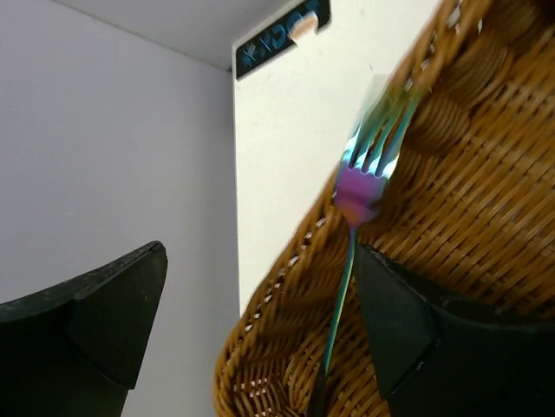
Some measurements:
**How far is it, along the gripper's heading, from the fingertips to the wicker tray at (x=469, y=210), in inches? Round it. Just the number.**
1

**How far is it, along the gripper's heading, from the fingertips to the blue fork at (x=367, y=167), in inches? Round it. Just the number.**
1

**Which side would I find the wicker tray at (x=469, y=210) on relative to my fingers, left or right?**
right

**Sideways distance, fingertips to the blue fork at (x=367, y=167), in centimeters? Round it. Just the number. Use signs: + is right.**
+5

